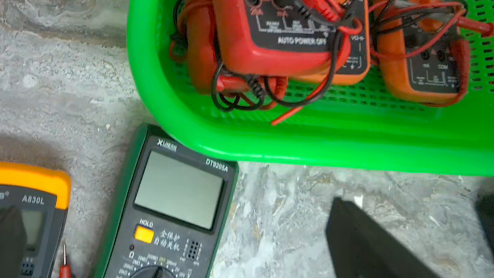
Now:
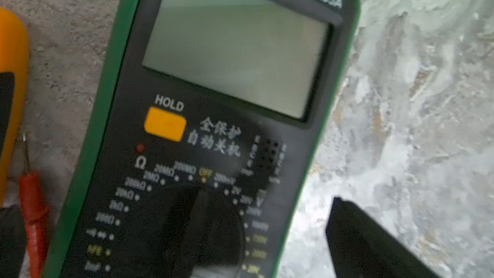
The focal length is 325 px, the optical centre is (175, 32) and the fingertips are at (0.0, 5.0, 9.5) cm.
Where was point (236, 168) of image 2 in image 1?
[177, 257]
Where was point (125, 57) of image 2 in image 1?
[126, 200]
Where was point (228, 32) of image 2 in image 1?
[175, 186]
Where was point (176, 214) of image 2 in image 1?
out of view
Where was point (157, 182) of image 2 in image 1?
[138, 265]
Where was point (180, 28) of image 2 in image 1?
[152, 184]
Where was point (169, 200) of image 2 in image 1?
[146, 275]
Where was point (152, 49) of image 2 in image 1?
[139, 196]
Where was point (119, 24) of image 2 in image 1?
[123, 183]
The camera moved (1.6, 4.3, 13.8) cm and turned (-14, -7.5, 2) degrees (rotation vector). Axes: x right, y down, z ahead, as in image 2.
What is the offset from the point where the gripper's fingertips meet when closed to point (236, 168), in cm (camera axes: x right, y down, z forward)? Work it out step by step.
In image 1: (177, 257)
Lens distortion: small
Corrected for the turn = (177, 257) rotated by (14, 7.5, -2) degrees = (223, 155)
Shift in x = 223 - 236 = -13 px
Pixels from centre = 223 - 175 = 48 px
Depth = (focal length * move right - pixels from centre * move ahead) / shift = (325 * 1.6 - 48 * 13.8) / (-13) = (520 - 662.4) / (-13) = -142.4 / (-13) = 11.0 cm
Right of the camera ≈ 2.1 cm
Down from the camera ≈ 4.3 cm
From the fingertips = (right, down, depth) - fingertips = (2.1, 4.3, 11.0) - (0.0, 5.0, 9.5) = (2.1, -0.7, 1.5) cm
Between the fingers? no
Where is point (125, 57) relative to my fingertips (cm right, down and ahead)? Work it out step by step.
In image 1: (126, 200)
Lens distortion: small, but non-square pixels can throw off triangulation
Depth by eye ≈ 10.2 cm
Right of the camera = (x - centre x) * depth / focal length = (125 - 175) * 10.2 / 325 = -1.6 cm
Down from the camera = (y - centre y) * depth / focal length = (57 - 32) * 10.2 / 325 = 0.8 cm
From the fingertips = (right, down, depth) - fingertips = (-1.6, 0.8, 10.2) - (0.0, 5.0, 9.5) = (-1.6, -4.2, 0.7) cm
Between the fingers? no
